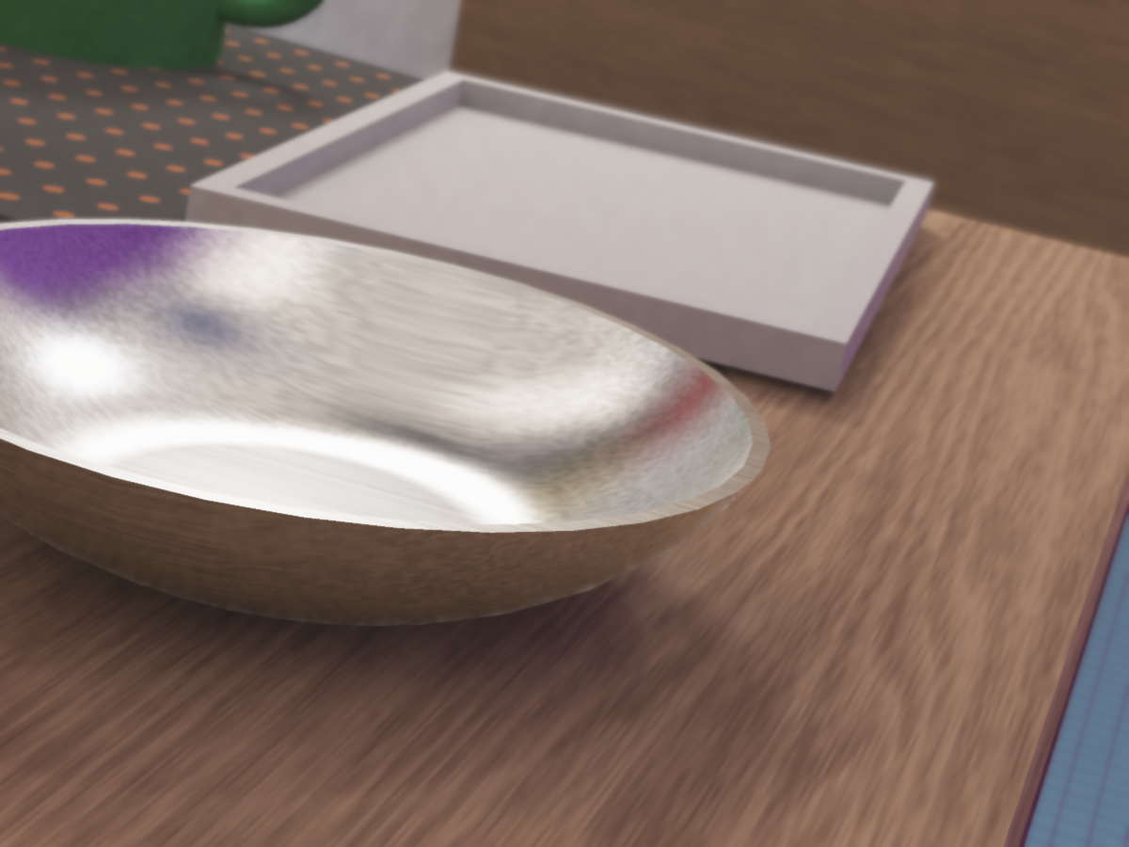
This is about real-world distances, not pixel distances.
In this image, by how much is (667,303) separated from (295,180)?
0.122 meters

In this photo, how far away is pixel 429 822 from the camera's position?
0.330 m

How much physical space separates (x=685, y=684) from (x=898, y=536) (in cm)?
10.1

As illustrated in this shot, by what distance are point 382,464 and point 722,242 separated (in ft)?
0.773

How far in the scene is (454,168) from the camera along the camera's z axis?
692 mm

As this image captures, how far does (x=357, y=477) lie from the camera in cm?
44.1

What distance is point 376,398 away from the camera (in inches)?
18.36

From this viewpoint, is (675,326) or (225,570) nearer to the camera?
(225,570)

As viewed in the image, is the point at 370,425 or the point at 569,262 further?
the point at 569,262

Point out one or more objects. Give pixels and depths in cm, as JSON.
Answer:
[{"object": "bowl", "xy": [342, 424], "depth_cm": 46.1}]

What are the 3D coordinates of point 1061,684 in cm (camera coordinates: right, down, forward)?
(8.5, 4.5, 42.2)

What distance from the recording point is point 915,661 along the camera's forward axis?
0.418 metres

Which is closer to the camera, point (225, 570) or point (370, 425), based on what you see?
point (225, 570)

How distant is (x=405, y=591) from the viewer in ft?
1.161

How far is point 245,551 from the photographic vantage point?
344 mm

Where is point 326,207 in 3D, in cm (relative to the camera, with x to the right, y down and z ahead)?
(-6.0, -5.4, 62.1)

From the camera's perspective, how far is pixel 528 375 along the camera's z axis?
1.528 ft

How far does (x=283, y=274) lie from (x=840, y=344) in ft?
0.462
